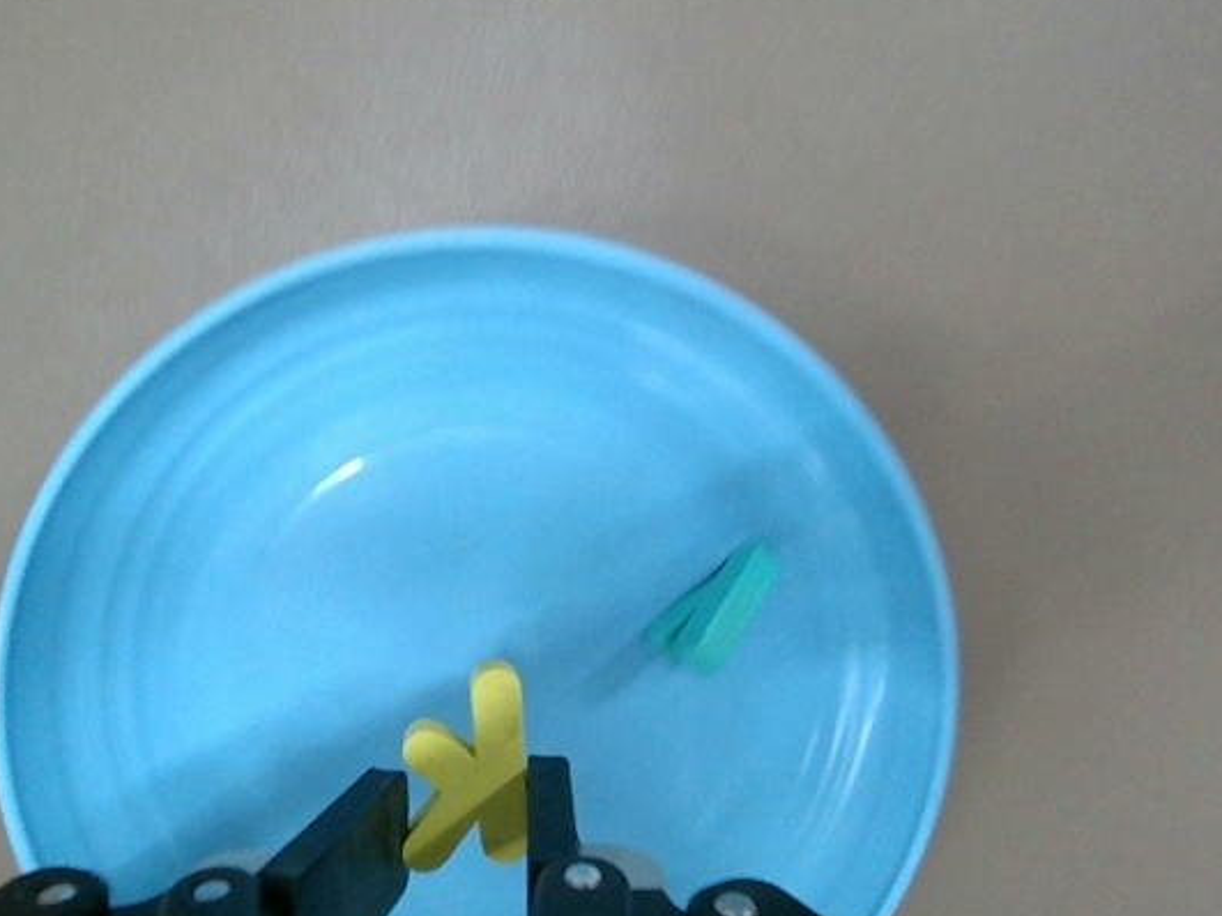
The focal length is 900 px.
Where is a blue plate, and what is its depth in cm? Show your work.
Pixel: (424, 456)
Edge pixels: (16, 547), (949, 598)
Apparent size = √((949 − 16)² + (598 − 547)²) = 934 px
Physical size ≈ 18.7 cm
Depth = focal length × physical size / apparent size = 900 × 18.7 / 934 = 18.0 cm
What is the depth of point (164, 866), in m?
0.193
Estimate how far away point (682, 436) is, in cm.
19.3
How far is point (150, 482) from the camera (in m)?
0.185
